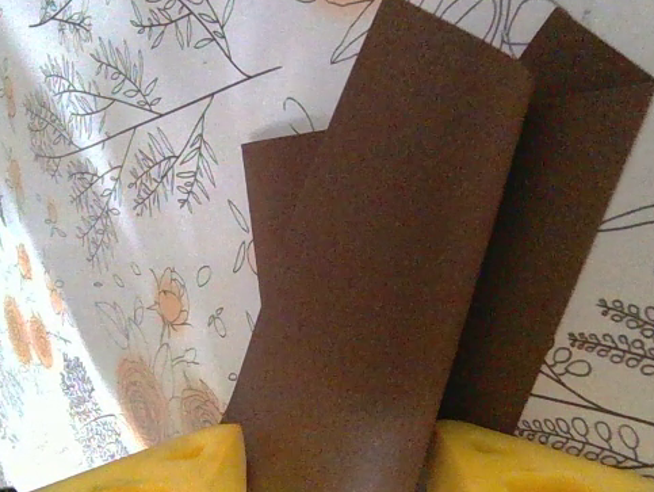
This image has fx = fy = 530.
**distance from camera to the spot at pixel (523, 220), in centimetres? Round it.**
It's roughly 7 centimetres from the lens.

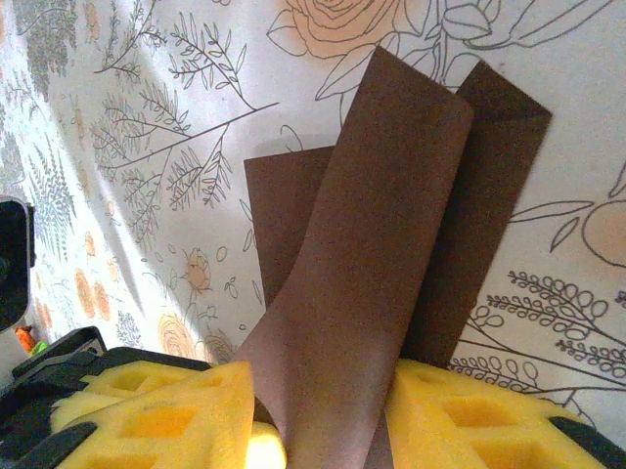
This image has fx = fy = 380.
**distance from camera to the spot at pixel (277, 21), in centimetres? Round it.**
It's roughly 10 centimetres from the lens.

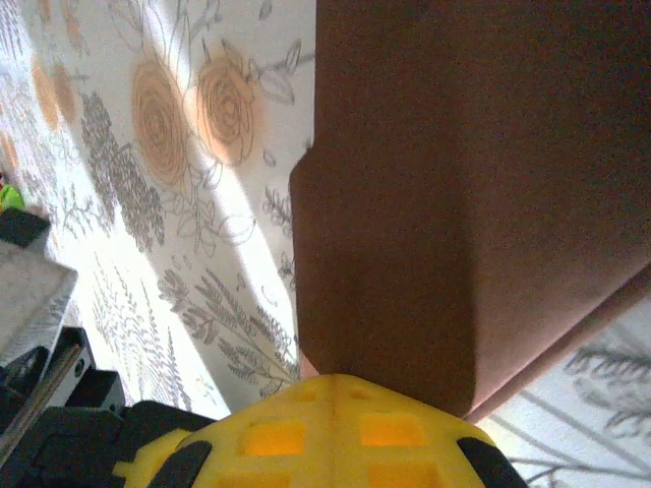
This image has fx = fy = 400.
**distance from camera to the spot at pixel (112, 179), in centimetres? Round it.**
It's roughly 18 centimetres from the lens.

